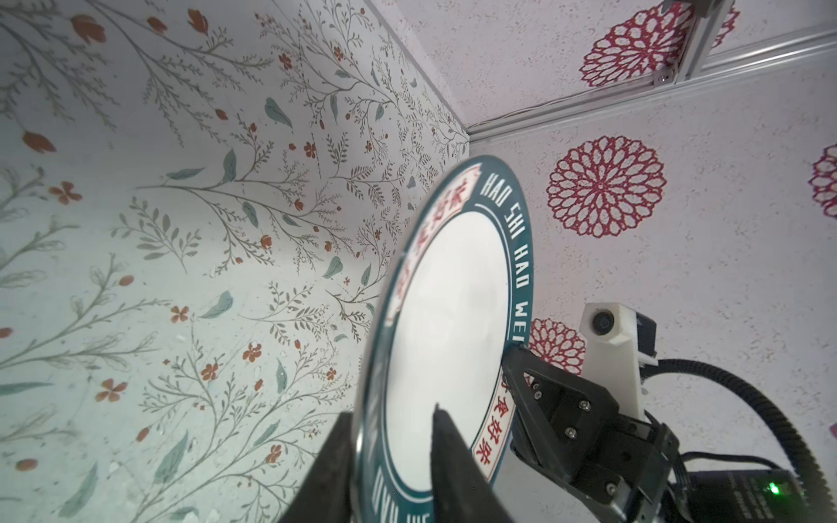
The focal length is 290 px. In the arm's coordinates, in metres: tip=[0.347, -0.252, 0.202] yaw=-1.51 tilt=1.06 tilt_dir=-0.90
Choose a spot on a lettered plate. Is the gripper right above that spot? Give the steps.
Lettered plate: at (457, 295)
Going straight down, the gripper lands at: (154, 348)
Error right in the image: about 0.068 m
Error up in the image: about 0.036 m
Image right, in the arm's axes = (cos(yaw), sin(yaw)) = (cos(-1.51), sin(-1.51)) = (0.061, -0.998)
Image up, in the arm's axes = (-sin(yaw), cos(yaw)) = (0.998, 0.061)
Move = error right * image right + error up * image up = 0.068 * (0.061, -0.998) + 0.036 * (0.998, 0.061) = (0.040, -0.066) m
Goal = tip + move = (0.347, -0.252) + (0.040, -0.066) = (0.387, -0.318) m
Length of the move = sqrt(0.040^2 + (-0.066)^2) = 0.077 m
Lined up (within 0.02 m)? 0.077 >= 0.02, so no
